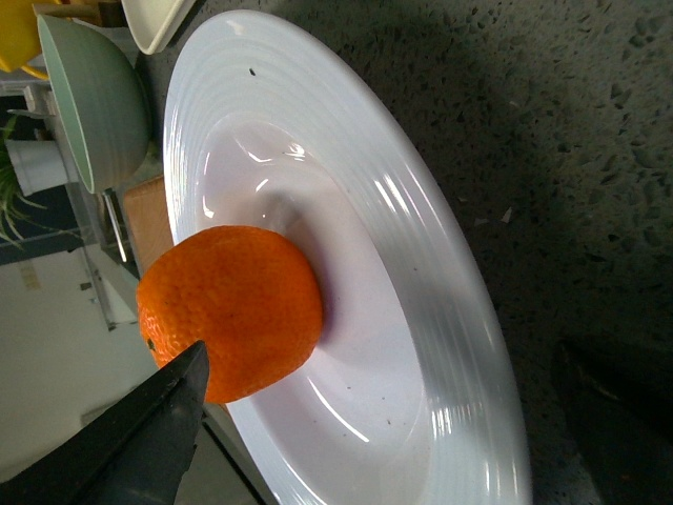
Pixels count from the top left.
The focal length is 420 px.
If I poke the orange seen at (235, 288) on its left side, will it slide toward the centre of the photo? yes
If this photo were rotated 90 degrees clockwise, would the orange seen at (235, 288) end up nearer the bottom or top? top
